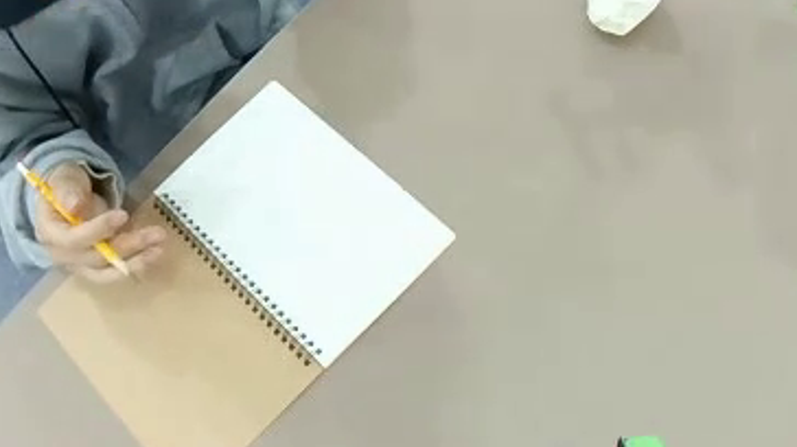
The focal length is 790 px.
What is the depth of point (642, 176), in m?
0.580
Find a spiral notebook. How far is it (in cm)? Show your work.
Pixel: (296, 246)
Endpoints: (111, 409), (364, 156)
Size in pixels = √((364 − 111)² + (409 − 156)²) = 358 px
Physical size ≈ 28.1 cm
Distance from the camera = focal length × physical size / size in pixels = 790 × 28.1 / 358 = 62.0 cm
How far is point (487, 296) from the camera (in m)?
0.573
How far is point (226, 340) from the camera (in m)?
0.595
